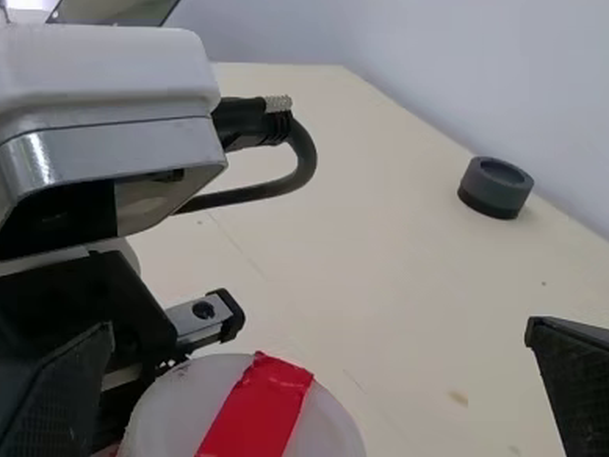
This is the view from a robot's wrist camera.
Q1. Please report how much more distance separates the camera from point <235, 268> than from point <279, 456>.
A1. 31.9 centimeters

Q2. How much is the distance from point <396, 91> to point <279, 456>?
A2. 74.4 centimeters

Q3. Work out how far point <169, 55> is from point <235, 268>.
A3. 31.8 centimeters

